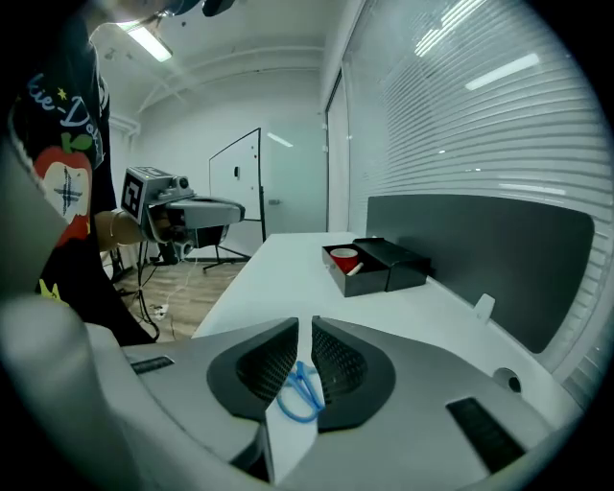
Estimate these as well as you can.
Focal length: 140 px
**Question:** The black box @ 369,264 — depth?
1: 63.1 centimetres
2: 41.3 centimetres
**Answer:** 2: 41.3 centimetres

**Question:** How far from the camera would you say the red tape roll @ 345,258 is?
1: 87.5 centimetres
2: 42.6 centimetres
3: 179.7 centimetres
4: 369.0 centimetres
**Answer:** 2: 42.6 centimetres

**Question:** How far away does the spot at pixel 292,246 sit from the point where this was shot?
1: 35.7 centimetres
2: 71.8 centimetres
**Answer:** 2: 71.8 centimetres

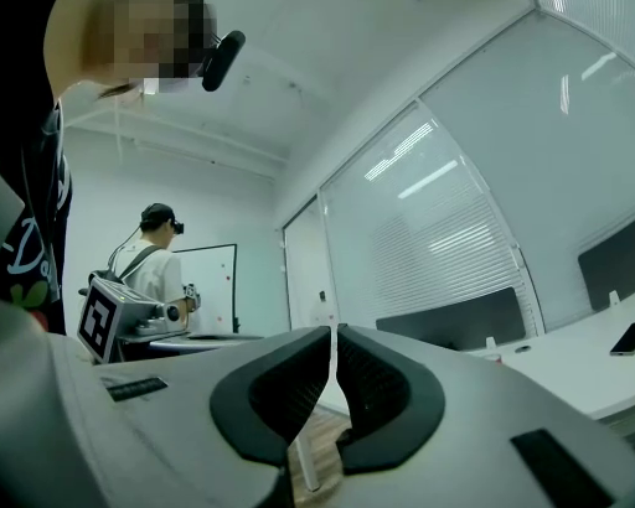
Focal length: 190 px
**Question:** The spot at pixel 194,228 — depth?
1: 50.2 centimetres
2: 102.2 centimetres
3: 423.7 centimetres
4: 208.1 centimetres
**Answer:** 4: 208.1 centimetres

**Question:** How far from the camera would you say the whiteboard @ 220,288 is?
1: 133.1 centimetres
2: 86.5 centimetres
3: 56.2 centimetres
4: 36.5 centimetres
**Answer:** 1: 133.1 centimetres

**Question:** How far away does the spot at pixel 272,289 sit from the point where this was shot?
1: 392.8 centimetres
2: 684.9 centimetres
3: 225.3 centimetres
**Answer:** 3: 225.3 centimetres

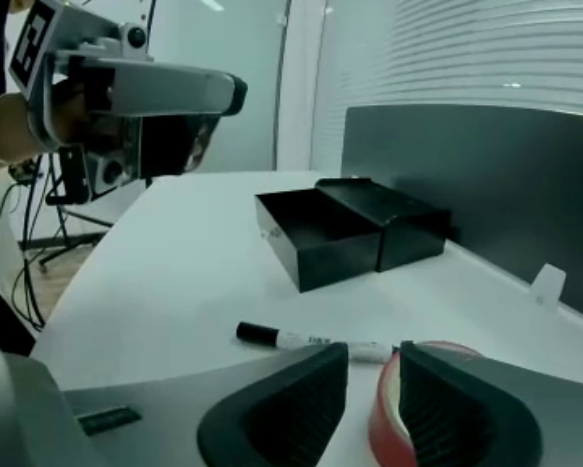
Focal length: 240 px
**Question:** The dark screen @ 540,214 — depth?
1: 4.6 centimetres
2: 19.8 centimetres
3: 9.6 centimetres
**Answer:** 2: 19.8 centimetres

**Question:** How far from the camera would you say the spot at pixel 340,244 is?
1: 18.2 centimetres
2: 43.3 centimetres
3: 11.8 centimetres
4: 28.0 centimetres
**Answer:** 4: 28.0 centimetres

**Question:** How far away does the spot at pixel 374,75 sit from the point where this was shot?
1: 10.3 centimetres
2: 32.3 centimetres
3: 18.2 centimetres
4: 57.3 centimetres
**Answer:** 4: 57.3 centimetres

